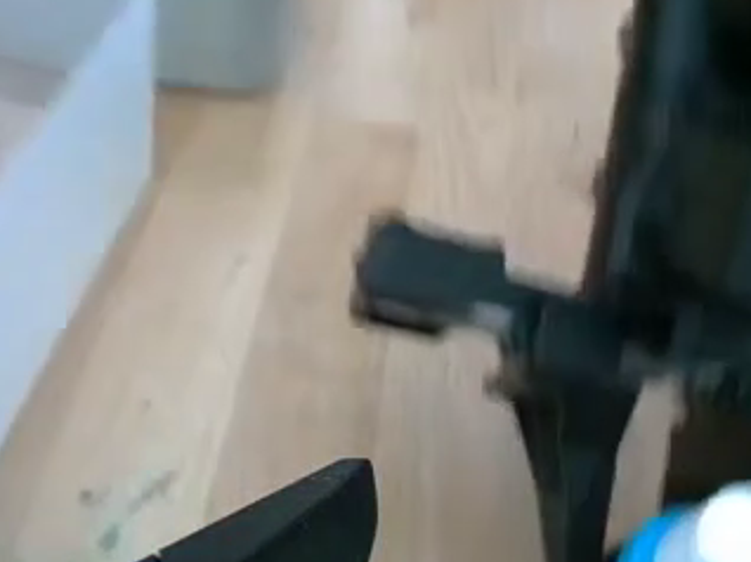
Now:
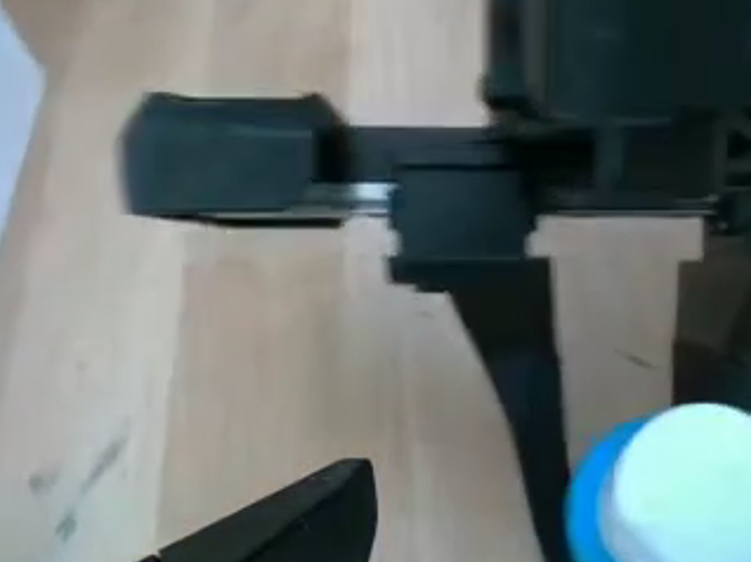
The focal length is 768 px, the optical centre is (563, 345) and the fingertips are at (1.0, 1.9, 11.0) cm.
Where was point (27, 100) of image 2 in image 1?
[139, 178]
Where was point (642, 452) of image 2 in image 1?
[712, 514]
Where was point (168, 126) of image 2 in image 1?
[403, 243]
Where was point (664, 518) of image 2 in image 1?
[726, 560]
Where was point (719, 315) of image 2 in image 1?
[712, 457]
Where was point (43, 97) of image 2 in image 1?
[150, 180]
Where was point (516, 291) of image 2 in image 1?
[608, 403]
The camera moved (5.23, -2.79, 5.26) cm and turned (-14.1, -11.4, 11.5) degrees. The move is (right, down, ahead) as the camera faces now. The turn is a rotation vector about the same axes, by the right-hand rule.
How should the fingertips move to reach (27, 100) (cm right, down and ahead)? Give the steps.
Same point in image 1: (139, 178)
Lens distortion: small
Without the rotation = (139, 178) rotated by (14.1, 11.4, -11.5) degrees = (257, 66)
Shift in x = 257 - 27 = 230 px
Pixels from centre = 257 - 563 = -306 px
Depth = (focal length * move right - pixels from centre * move ahead) / shift = (768 * 5.23 - (-306) * 5.26) / 230 = (4016.64 - (-1609.56)) / 230 = 5626.2 / 230 = 24.5 cm
Right of the camera ~ -17.4 cm
Down from the camera ~ -7.9 cm
Offset = (right, down, depth) - fingertips = (-17.4, -7.9, 24.5) - (1.0, 1.9, 11.0) = (-18.4, -9.8, 13.5) cm
Between the fingers? no
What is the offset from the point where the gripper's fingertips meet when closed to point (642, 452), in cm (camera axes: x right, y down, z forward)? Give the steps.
Same point in image 1: (712, 514)
Lens distortion: small
Without the rotation = (712, 514) rotated by (14.1, 11.4, -11.5) degrees = (888, 277)
Shift in x = 888 - 642 = 246 px
Pixels from centre = 888 - 563 = 325 px
Depth = (focal length * move right - pixels from centre * move ahead) / shift = (768 * 5.23 - 325 * 5.26) / 246 = (4016.64 - 1709.5) / 246 = 2307.14 / 246 = 9.4 cm
Right of the camera = (x - centre x) * depth / focal length = (642 - 563) * 9.4 / 768 = 1.0 cm
Down from the camera = (y - centre y) * depth / focal length = (452 - 345) * 9.4 / 768 = 1.3 cm
Offset = (right, down, depth) - fingertips = (1.0, 1.3, 9.4) - (1.0, 1.9, 11.0) = (0.0, -0.6, -1.6) cm
Between the fingers? maybe
